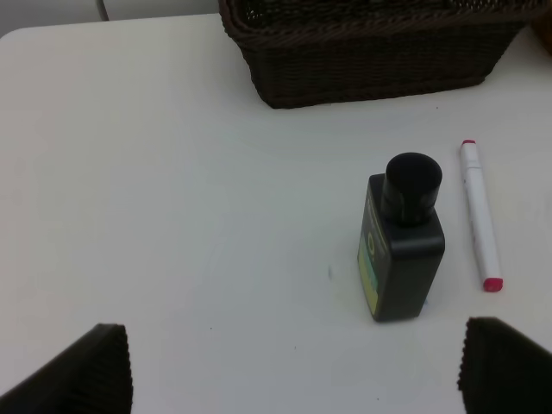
Pick the farther one: the spot at pixel 316,270 or the white counter located at 172,172. Answer: white counter located at 172,172
Tell me the distance between the camera and the spot at pixel 320,205. Give it in mm. Leave out the unit. Answer: 478
Between the spot at pixel 60,341 and the white pink-capped marker pen located at 479,216, what's the distance in mm? Leave out the unit. Answer: 356
Compute the depth of the white pink-capped marker pen located at 479,216 in camera coordinates. Give it in mm. Leave out the unit. Answer: 449
How far does the camera sit from the spot at pixel 283,49 in mm? Leave out the unit. Answer: 476
Give the depth of the spot at pixel 60,341 relative to the camera. Give it in mm. Leave out the unit. Answer: 414
